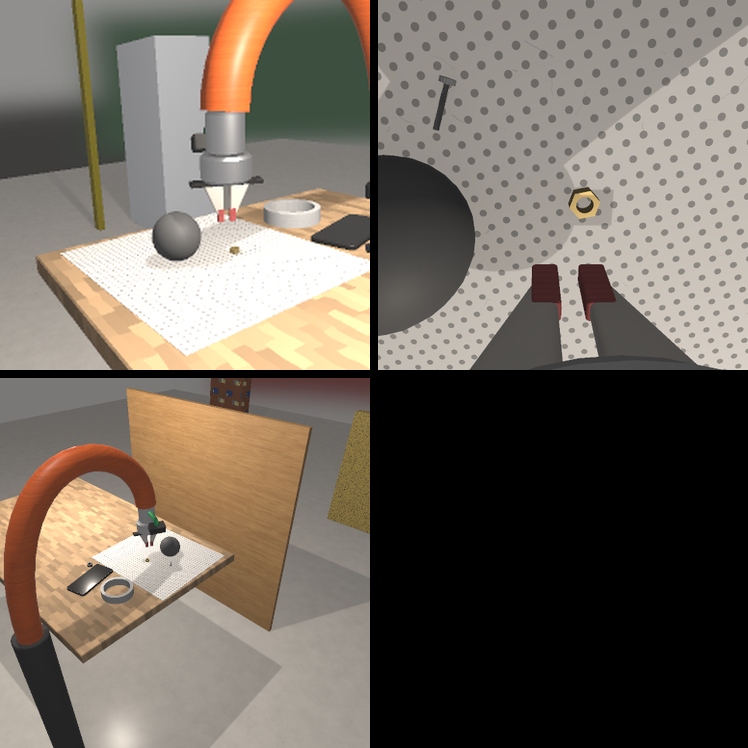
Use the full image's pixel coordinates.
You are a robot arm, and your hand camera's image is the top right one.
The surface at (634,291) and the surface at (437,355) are 12.1 cm apart.
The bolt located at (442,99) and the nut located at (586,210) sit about 8.3 cm from each other.
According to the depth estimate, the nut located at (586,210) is 14.3 cm from the camera.
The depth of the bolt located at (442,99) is 12.2 cm.
